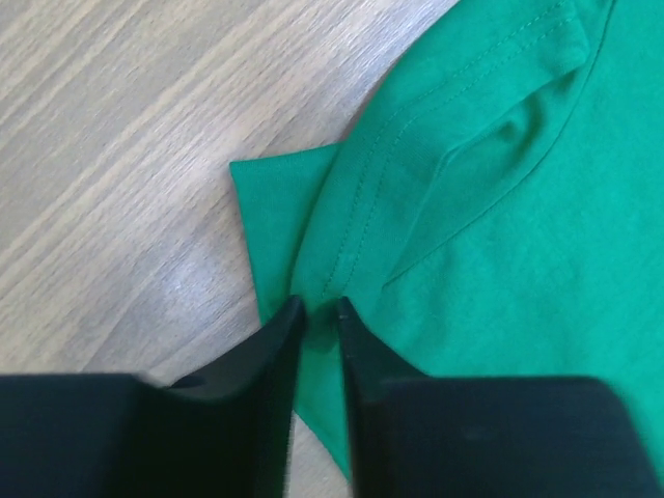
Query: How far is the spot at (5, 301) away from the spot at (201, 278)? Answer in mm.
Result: roughly 71 mm
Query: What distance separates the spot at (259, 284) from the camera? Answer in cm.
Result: roughly 15.3 cm
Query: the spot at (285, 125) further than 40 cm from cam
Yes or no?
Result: no
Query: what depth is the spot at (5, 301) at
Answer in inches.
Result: roughly 5.8 in
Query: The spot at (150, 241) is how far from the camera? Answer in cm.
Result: roughly 14.9 cm
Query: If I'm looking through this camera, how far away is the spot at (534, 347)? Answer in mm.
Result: roughly 172 mm
